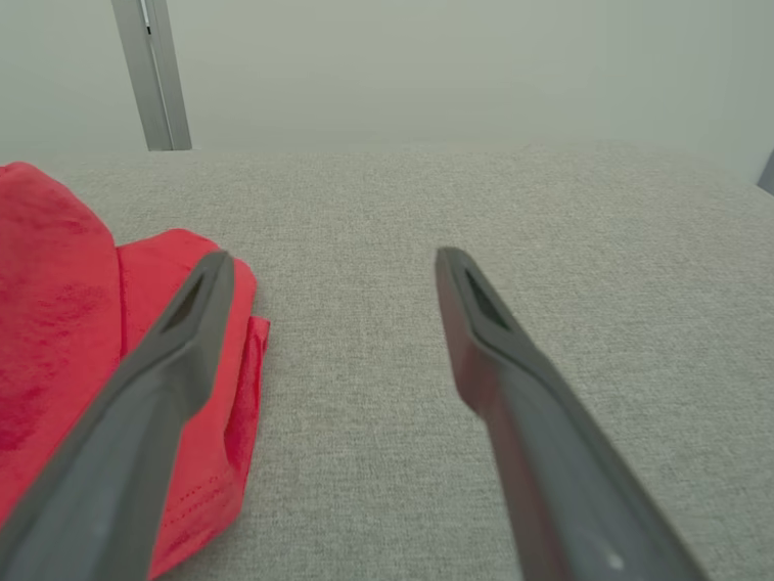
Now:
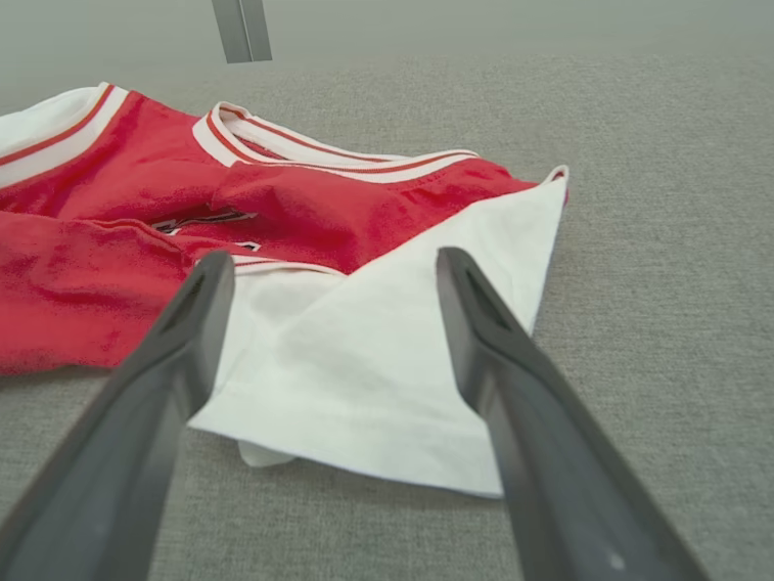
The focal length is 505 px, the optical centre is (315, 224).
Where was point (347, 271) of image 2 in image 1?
hidden
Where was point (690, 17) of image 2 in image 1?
[559, 118]
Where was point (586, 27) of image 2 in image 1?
[472, 123]
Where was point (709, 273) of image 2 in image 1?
hidden
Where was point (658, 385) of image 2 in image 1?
[467, 467]
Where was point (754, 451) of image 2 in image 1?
hidden
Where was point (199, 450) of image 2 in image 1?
hidden
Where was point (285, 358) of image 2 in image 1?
hidden
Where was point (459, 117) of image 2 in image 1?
[336, 217]
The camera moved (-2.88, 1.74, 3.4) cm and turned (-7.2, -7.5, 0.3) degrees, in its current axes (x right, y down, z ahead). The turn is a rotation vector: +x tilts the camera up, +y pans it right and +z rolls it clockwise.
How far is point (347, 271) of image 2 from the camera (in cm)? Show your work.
In image 1: hidden, so can't triangulate
Depth by eye: about 20.4 cm
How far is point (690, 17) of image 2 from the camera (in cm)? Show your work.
In image 1: (559, 118)
Lens distortion: too large to triangulate
Depth by eye: about 65.5 cm
